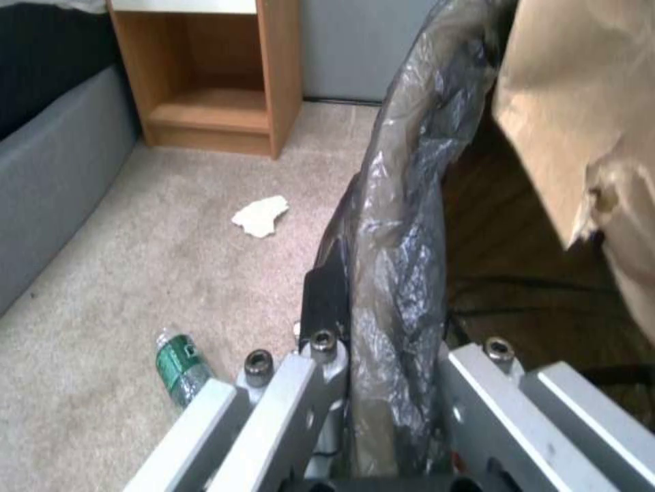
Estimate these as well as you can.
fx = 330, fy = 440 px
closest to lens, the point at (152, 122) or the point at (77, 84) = point at (77, 84)
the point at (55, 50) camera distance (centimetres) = 68.3
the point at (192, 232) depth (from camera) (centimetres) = 73.2
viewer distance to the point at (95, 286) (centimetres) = 63.2
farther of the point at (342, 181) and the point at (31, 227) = point at (342, 181)
